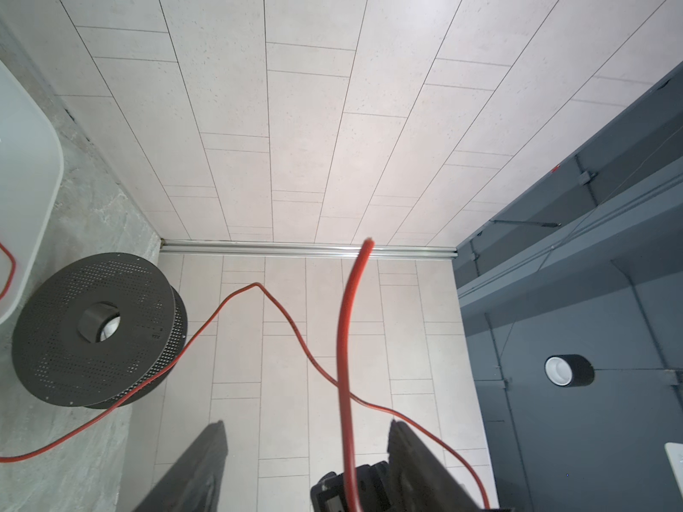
the white bin near <23, 132> distance from viewpoint	0.312 m
the dark perforated spool near <97, 327> distance from viewpoint	0.361 m
the surface at <48, 35> distance from viewpoint	0.359 m
the surface at <145, 125> distance from viewpoint	0.497 m
the surface at <59, 176> distance from viewpoint	0.327 m
